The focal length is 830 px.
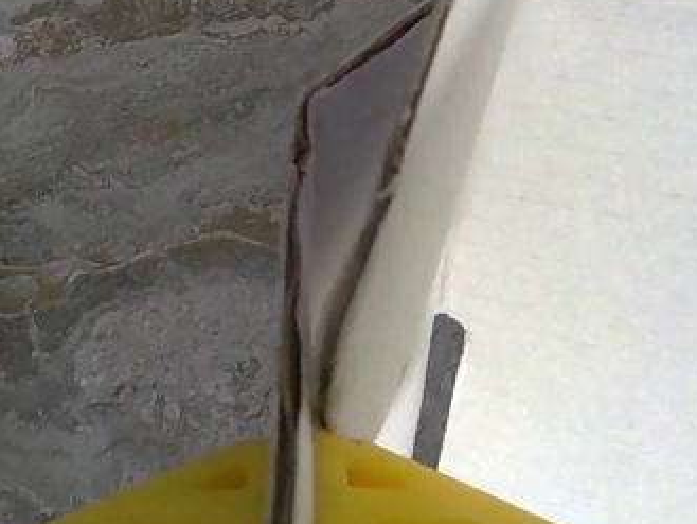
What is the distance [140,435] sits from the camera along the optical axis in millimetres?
192

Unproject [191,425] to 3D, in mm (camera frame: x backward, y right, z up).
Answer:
(-195, -37, -38)

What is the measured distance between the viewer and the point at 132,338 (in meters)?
0.204

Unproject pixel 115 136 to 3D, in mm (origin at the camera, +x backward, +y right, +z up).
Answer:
(-238, -68, 37)

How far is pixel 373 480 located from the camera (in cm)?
8.2

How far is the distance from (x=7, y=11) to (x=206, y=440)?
15.8 centimetres

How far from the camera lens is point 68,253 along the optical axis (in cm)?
21.3

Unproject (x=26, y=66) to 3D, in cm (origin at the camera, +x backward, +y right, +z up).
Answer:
(-24.6, -10.0, 6.0)

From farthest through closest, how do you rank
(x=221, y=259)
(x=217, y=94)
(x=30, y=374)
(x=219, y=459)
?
(x=217, y=94) > (x=221, y=259) > (x=30, y=374) > (x=219, y=459)

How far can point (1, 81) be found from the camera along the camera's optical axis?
9.46 inches

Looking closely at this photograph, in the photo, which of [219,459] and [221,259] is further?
[221,259]

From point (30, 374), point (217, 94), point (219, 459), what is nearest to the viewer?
point (219, 459)

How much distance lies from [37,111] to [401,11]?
133 millimetres

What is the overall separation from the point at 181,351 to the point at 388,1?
157 mm

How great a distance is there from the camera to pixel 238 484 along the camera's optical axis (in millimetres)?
80

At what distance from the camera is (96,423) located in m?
0.191

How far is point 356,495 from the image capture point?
7.8 cm

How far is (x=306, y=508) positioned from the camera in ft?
0.247

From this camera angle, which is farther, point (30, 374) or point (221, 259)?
point (221, 259)

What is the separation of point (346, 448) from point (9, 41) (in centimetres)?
21.3

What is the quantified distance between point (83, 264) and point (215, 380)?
0.047m

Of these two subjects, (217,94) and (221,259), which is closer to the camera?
(221,259)

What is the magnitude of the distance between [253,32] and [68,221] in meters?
0.096
